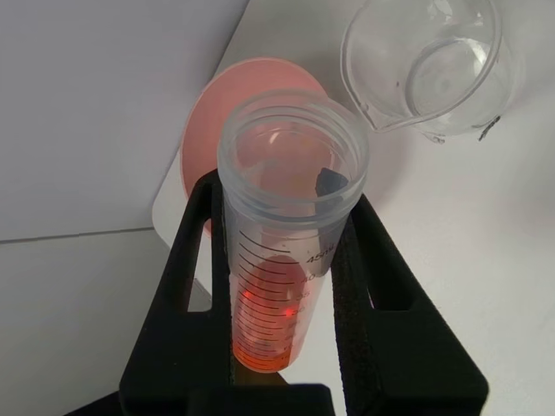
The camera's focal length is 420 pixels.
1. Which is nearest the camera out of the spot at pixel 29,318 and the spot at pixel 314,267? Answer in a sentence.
Of the spot at pixel 29,318 and the spot at pixel 314,267, the one in front from the camera's view is the spot at pixel 314,267.
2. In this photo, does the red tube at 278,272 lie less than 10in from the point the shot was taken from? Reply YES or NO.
YES
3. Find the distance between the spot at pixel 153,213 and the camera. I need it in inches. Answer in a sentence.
The spot at pixel 153,213 is at a depth of 19.5in.
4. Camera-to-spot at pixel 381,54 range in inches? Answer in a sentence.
The camera is separated from the spot at pixel 381,54 by 11.5in.
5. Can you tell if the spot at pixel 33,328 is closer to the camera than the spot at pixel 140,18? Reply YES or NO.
NO
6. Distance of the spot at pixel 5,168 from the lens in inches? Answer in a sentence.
The range from the camera to the spot at pixel 5,168 is 12.7in.
